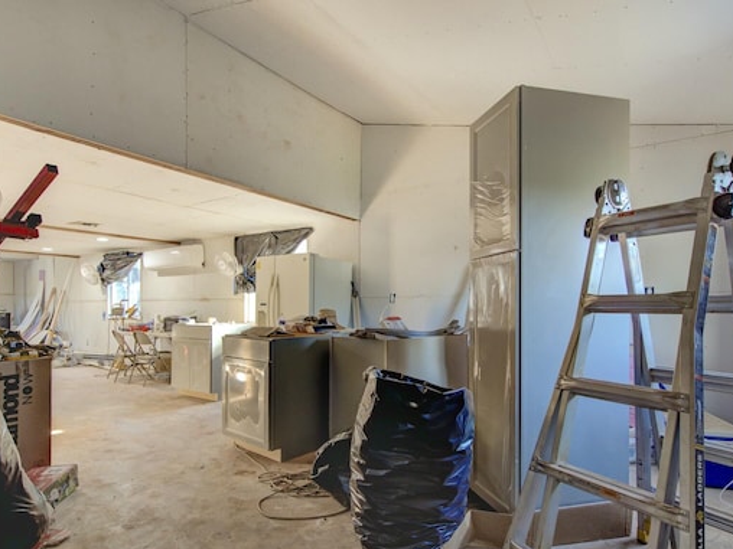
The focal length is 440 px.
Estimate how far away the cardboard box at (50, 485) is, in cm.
251.8
